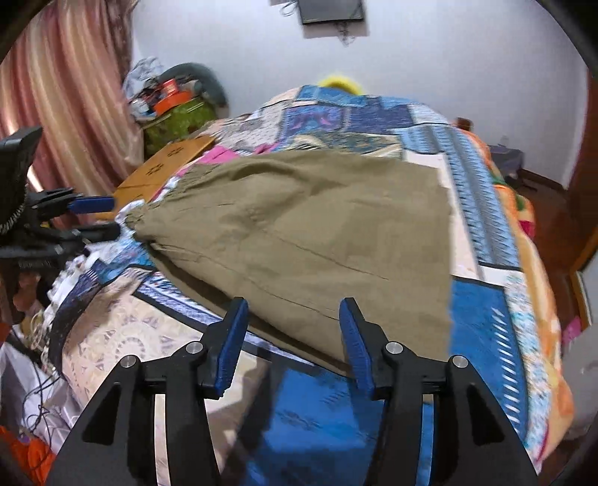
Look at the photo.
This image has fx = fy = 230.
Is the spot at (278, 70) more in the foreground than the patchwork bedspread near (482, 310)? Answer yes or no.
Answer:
no
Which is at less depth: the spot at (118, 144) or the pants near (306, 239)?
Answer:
the pants near (306, 239)
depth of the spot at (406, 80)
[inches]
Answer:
41.3 inches
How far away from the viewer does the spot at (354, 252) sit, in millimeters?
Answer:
215 millimeters
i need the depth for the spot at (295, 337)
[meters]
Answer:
0.147 meters
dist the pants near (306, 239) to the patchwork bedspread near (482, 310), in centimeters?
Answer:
20.4 centimeters
